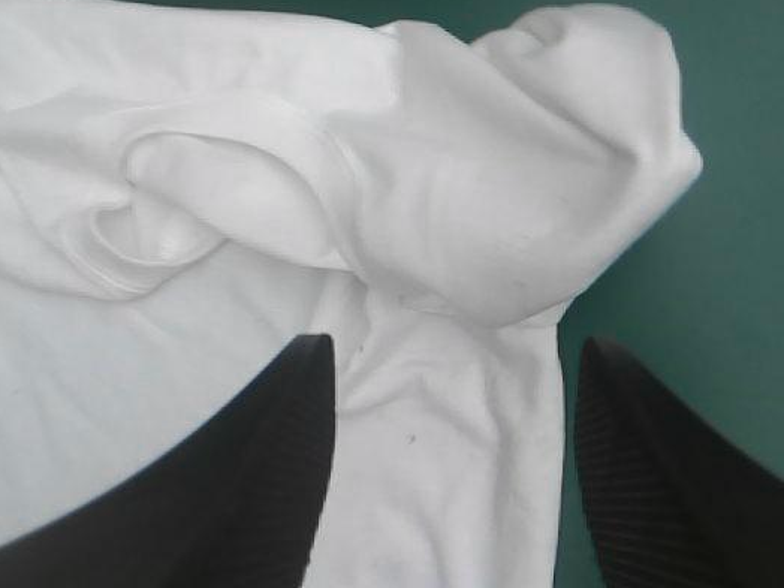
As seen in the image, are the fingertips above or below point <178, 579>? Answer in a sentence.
The fingertips appear above point <178, 579> in the image.

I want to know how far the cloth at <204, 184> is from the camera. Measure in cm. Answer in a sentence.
That's 31.0 centimeters.

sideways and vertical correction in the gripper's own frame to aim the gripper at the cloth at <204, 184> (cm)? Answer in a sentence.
The gripper should go 10.3 centimeters to the left and 3.3 centimeters down.

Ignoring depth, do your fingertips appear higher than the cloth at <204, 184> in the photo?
No.

